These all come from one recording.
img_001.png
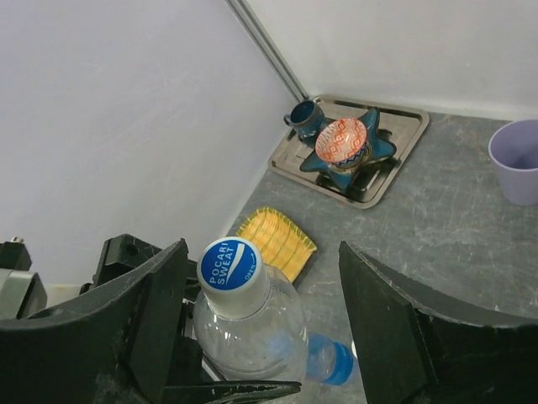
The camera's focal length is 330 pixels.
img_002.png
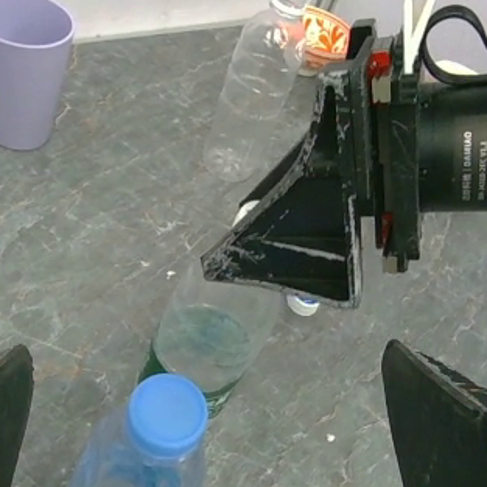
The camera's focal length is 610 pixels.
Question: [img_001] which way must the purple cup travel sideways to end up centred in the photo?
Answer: Left

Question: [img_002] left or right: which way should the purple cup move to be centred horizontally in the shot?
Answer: Right

